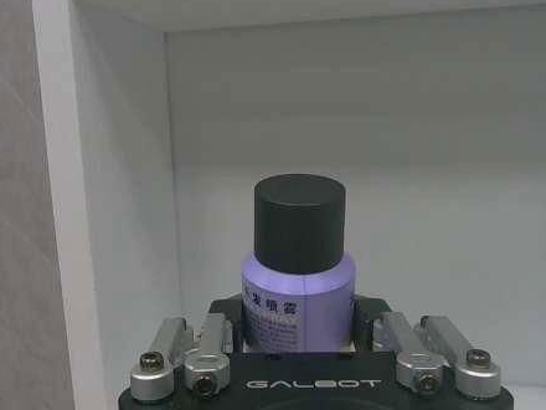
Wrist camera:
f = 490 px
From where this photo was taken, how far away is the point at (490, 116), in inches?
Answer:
8.9 in, roughly.
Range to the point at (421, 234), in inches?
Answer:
Maybe 9.7 in.
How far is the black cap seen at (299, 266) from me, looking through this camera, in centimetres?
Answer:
The depth is 17.1 cm.
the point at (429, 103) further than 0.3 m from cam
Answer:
no
